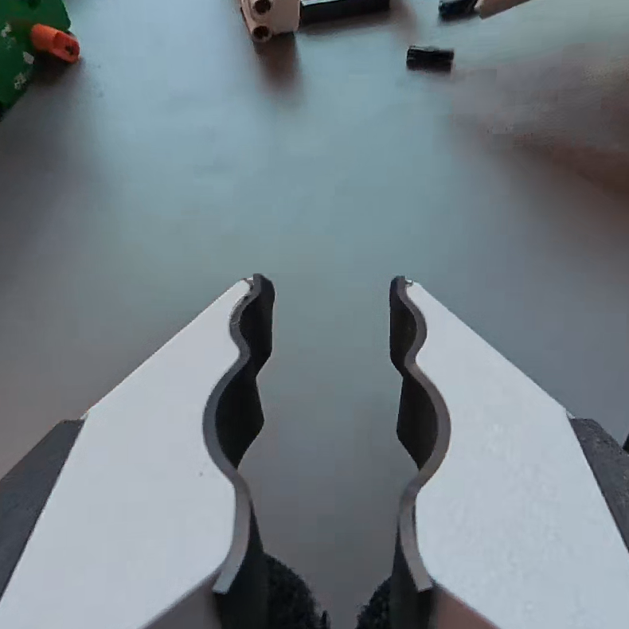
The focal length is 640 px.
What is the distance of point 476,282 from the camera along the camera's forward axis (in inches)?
7.39

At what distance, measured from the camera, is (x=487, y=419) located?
0.308 ft

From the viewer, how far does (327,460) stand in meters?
0.163

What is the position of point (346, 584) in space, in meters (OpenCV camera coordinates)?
(0.008, 0.065, 0.149)

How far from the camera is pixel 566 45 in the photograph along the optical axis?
9.15 inches

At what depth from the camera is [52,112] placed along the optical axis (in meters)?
0.219

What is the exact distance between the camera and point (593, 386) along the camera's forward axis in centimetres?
17.2

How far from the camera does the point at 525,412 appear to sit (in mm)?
96

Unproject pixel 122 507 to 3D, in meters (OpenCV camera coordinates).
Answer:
(-0.024, 0.025, 0.080)

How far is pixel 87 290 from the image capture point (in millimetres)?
188

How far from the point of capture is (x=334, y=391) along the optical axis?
0.565 feet
